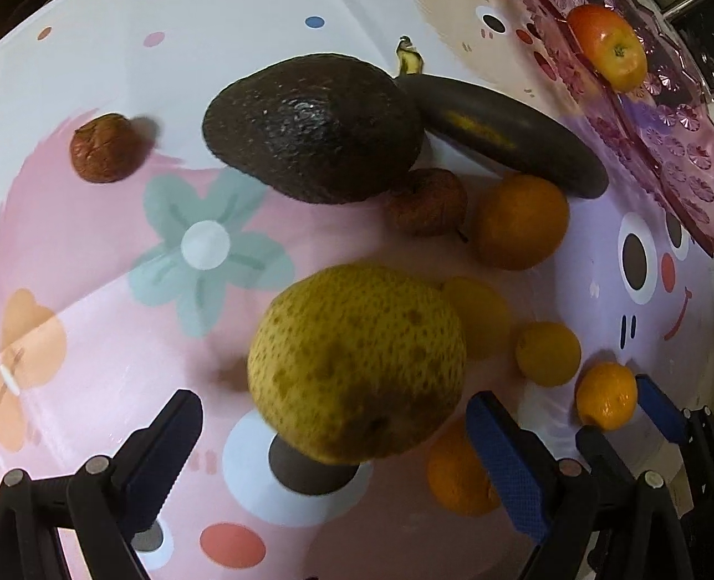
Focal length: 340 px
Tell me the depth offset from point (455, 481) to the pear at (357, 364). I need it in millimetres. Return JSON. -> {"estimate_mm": -36}
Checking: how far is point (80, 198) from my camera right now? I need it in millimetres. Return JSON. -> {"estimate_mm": 118}
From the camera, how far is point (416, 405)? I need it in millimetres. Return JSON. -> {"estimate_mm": 91}
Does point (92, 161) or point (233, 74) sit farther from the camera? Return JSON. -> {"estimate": "point (233, 74)"}
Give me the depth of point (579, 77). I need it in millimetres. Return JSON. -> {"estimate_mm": 114}
